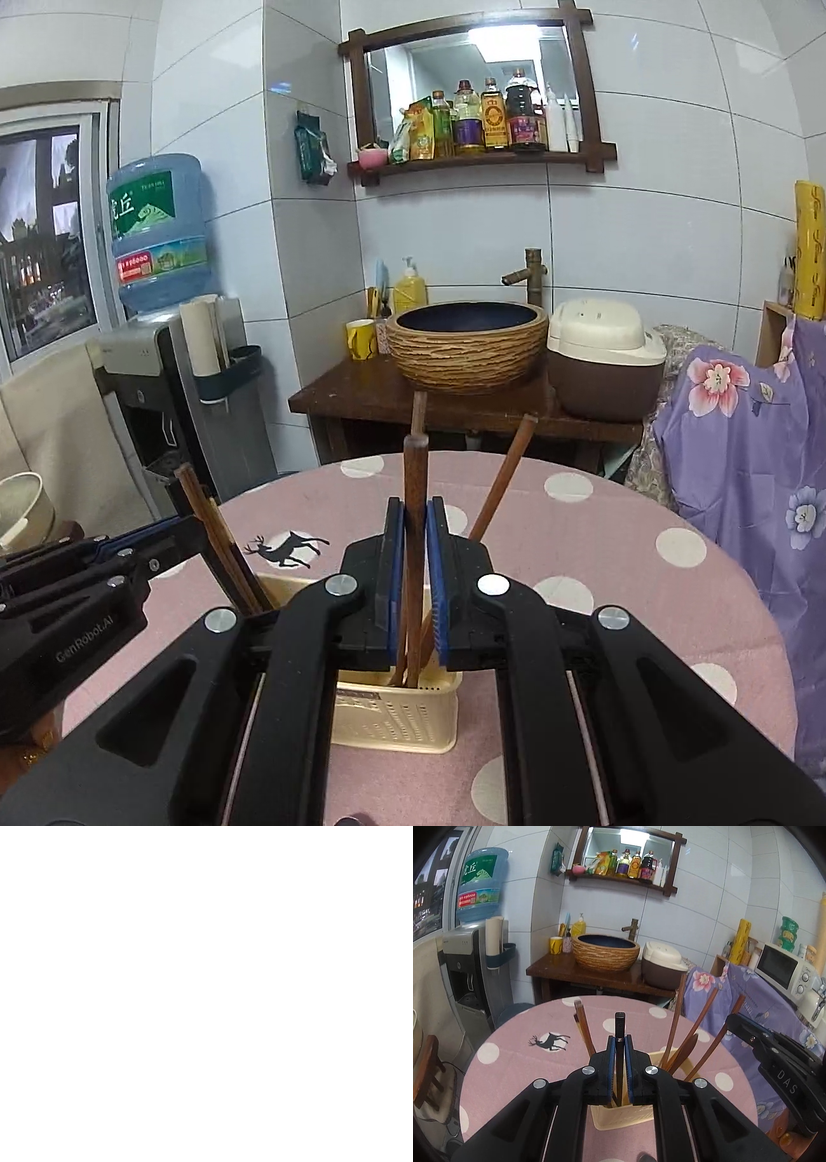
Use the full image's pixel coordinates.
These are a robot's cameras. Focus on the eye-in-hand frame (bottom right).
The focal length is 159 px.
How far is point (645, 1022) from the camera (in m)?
0.52
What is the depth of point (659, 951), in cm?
67.8
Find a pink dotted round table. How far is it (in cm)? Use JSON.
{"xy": [516, 1033], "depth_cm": 36.8}
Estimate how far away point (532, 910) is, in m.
0.62
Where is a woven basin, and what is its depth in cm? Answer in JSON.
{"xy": [605, 952], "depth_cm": 71.6}
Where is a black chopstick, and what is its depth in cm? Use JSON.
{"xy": [619, 1025], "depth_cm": 12.7}
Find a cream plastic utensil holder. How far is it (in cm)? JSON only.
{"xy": [619, 1116], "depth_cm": 16.8}
